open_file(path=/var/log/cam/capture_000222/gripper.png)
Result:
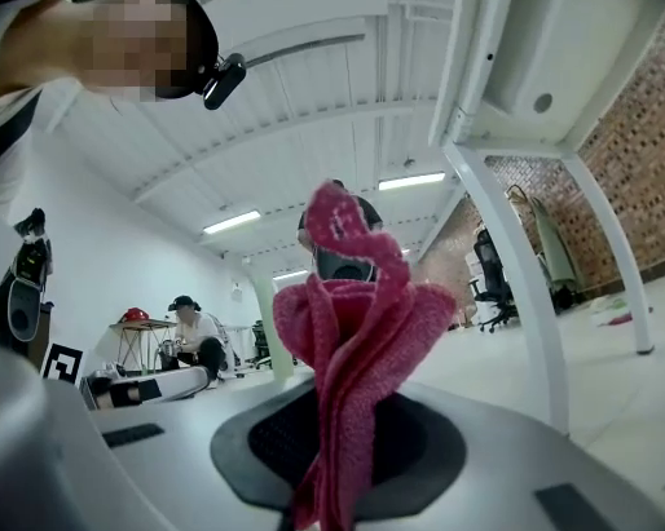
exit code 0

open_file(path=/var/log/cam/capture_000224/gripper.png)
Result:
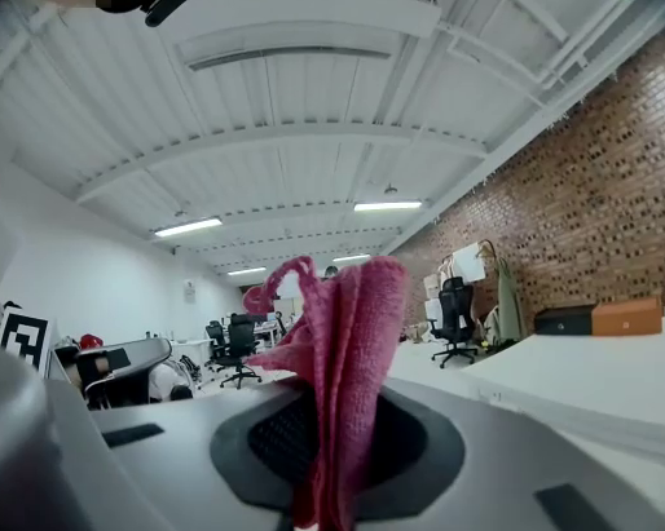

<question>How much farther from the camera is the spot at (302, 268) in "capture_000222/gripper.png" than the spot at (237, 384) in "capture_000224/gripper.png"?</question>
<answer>12.5 feet.</answer>
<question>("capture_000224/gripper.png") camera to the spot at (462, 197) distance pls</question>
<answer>9.3 feet.</answer>
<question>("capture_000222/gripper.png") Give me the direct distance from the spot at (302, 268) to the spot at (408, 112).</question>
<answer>17.3 feet.</answer>
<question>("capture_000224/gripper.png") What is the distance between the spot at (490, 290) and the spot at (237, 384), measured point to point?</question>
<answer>14.0 feet.</answer>
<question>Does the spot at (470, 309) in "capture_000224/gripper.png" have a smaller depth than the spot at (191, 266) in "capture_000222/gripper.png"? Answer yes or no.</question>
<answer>Yes.</answer>
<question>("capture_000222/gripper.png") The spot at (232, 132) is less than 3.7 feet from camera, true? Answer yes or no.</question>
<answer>No.</answer>
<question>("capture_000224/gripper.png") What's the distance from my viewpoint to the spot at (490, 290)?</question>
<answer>8.1 feet.</answer>
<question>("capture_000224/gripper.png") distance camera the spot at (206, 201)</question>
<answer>9.3 feet.</answer>
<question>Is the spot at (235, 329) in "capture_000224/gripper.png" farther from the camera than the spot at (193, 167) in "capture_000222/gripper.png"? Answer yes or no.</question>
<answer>Yes.</answer>
